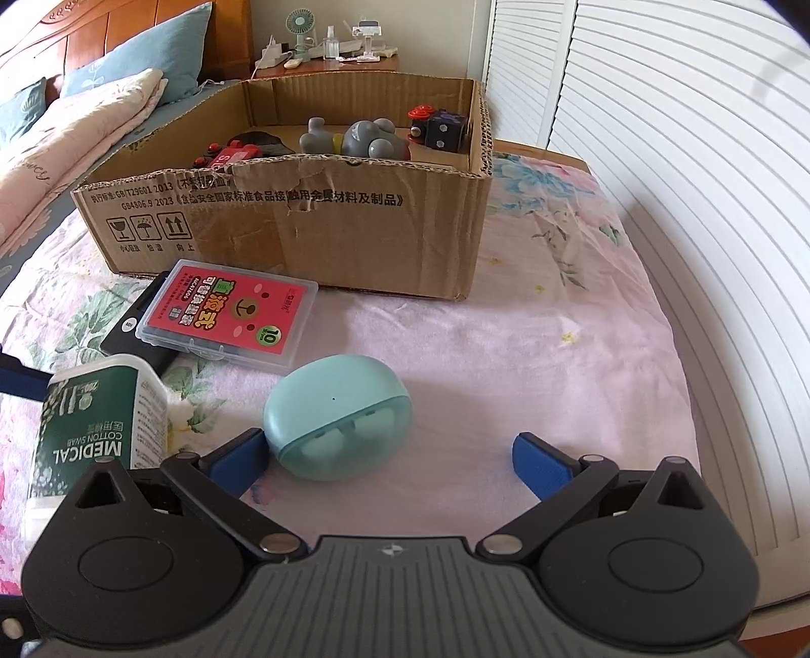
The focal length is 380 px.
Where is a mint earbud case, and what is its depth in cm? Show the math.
Position in the image: (337, 415)
Endpoints: (266, 441), (408, 394)
Size in the image = √((408 − 266)² + (441 − 394)²) = 150 px
True size ≈ 5.2 cm
Distance = focal length × true size / size in the image = 380 × 5.2 / 150 = 13.2 cm
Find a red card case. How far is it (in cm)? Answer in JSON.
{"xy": [233, 314], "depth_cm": 17.5}
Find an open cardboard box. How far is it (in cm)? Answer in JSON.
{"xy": [303, 213], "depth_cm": 16.3}
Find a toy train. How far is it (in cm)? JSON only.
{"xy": [437, 126], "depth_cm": 27.7}
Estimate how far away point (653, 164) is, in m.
0.330
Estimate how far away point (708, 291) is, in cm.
27.0
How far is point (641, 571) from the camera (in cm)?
4.3
